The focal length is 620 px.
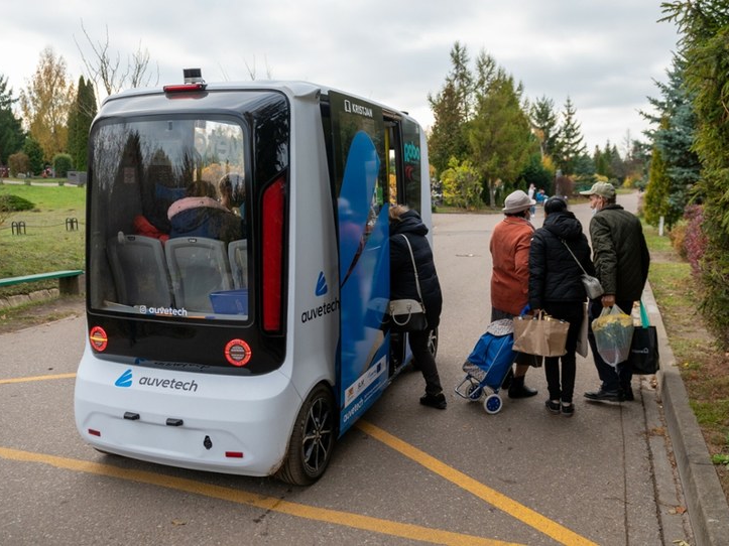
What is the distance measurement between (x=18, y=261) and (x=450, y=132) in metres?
38.2

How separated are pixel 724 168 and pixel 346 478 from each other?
12.0ft

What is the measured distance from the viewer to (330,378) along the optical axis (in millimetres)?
4234

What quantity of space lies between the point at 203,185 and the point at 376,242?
5.16ft

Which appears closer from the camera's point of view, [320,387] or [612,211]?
[320,387]

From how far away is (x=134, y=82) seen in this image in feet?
48.4

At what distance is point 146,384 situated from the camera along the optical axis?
151 inches

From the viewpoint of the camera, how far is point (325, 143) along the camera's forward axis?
4.06 meters

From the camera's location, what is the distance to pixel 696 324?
315 inches

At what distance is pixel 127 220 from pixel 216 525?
1942mm

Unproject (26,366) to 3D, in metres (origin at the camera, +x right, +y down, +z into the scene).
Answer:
(-3.70, 1.02, 6.85)

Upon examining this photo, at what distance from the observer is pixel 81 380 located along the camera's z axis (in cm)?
406

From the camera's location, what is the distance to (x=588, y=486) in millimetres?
4088

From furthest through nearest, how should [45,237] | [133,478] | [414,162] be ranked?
[45,237] > [414,162] > [133,478]

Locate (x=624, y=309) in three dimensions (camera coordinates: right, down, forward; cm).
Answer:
(235, 33, 557)

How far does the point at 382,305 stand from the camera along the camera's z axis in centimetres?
504

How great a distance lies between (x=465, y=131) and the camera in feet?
144

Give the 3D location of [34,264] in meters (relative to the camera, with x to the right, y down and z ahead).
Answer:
(-6.43, -0.17, 12.20)

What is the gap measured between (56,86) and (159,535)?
222ft

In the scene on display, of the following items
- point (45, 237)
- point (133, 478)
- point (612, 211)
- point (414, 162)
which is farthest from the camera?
point (45, 237)

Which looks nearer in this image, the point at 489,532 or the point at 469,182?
the point at 489,532

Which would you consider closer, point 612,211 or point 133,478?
point 133,478

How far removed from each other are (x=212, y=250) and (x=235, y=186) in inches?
16.5
